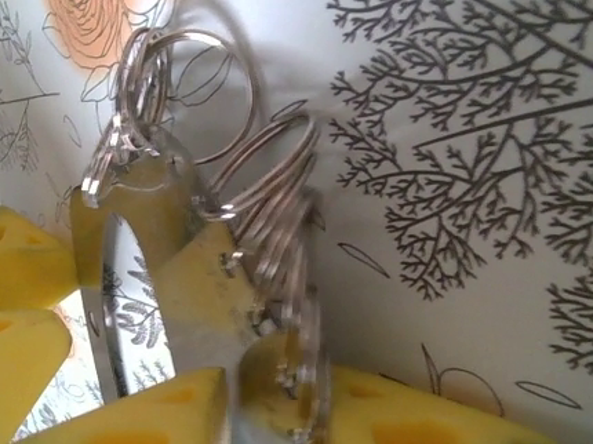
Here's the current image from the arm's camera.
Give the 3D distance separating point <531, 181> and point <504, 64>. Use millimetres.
Around 14 mm.

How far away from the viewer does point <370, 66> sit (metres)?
The depth is 0.074 m.

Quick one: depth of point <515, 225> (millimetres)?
Around 68 mm.

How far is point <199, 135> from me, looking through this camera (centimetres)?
Close to 10.7 cm.

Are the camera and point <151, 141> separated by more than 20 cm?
No

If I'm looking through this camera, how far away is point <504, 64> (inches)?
It's 2.5 in away.

